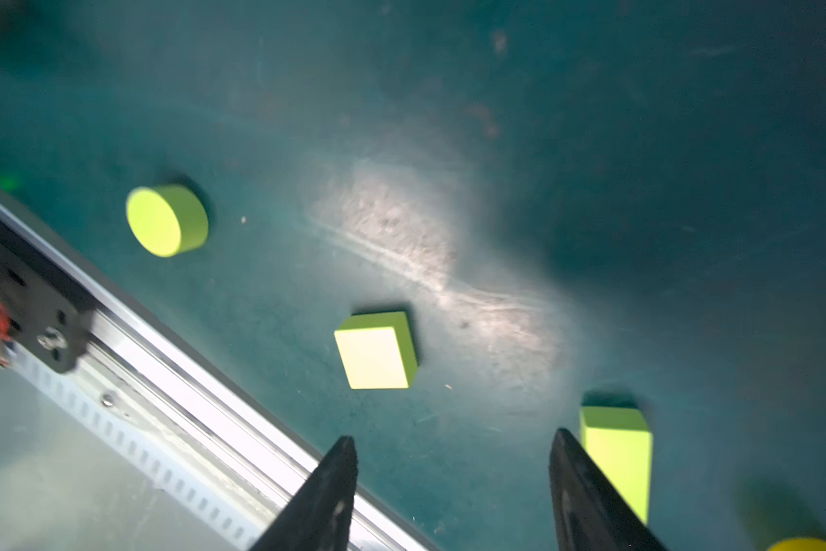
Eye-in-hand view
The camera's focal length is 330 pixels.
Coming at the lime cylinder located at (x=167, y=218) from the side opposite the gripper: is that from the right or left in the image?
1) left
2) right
1)
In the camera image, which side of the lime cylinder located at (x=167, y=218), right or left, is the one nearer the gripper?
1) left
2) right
2)
